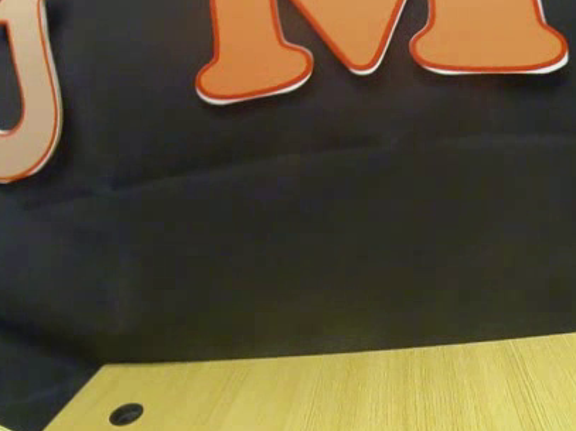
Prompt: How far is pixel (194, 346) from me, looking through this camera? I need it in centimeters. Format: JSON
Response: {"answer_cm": 60.0}

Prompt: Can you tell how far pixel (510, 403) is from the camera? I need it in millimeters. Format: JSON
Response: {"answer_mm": 411}

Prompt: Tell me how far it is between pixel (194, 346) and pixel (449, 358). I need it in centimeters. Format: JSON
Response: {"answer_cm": 34.6}

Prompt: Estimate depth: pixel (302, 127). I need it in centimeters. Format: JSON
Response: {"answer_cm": 45.2}

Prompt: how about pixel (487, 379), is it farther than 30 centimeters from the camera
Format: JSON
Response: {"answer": true}

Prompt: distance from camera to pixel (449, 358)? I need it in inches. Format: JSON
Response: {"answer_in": 20.3}

